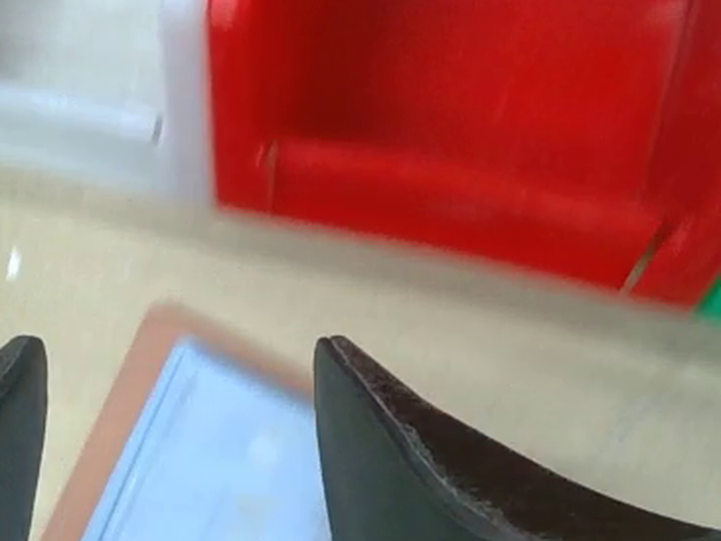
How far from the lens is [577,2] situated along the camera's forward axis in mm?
251

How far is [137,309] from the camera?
0.855 ft

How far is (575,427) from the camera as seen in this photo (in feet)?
0.835

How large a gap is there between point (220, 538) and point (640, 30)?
18.4cm

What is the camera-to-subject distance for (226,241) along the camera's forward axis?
0.850ft

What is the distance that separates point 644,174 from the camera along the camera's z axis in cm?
25.0

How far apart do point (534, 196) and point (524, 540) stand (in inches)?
5.84

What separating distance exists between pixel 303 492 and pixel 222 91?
0.392 feet

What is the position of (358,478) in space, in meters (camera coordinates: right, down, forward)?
(-0.001, 0.027, 0.115)

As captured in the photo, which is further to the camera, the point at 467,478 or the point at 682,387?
the point at 682,387

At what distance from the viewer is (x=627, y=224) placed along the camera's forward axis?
0.208m

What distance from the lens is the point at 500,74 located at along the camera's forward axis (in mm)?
252

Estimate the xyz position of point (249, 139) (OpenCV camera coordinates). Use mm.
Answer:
(-27, -32, 206)

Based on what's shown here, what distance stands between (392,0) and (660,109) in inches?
3.09

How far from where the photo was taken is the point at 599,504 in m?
0.085

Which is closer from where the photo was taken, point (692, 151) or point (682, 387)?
point (692, 151)

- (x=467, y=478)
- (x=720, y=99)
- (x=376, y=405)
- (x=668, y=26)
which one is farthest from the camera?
(x=668, y=26)

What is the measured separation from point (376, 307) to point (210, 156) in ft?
0.236

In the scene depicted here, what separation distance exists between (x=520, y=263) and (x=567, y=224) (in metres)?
0.017

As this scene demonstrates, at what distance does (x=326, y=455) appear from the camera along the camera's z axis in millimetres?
142

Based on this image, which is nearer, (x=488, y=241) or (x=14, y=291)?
(x=488, y=241)

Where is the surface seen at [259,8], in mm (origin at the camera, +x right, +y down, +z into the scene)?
(-22, -57, 187)

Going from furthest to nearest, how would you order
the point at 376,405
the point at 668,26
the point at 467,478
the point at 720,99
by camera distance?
the point at 668,26
the point at 720,99
the point at 376,405
the point at 467,478
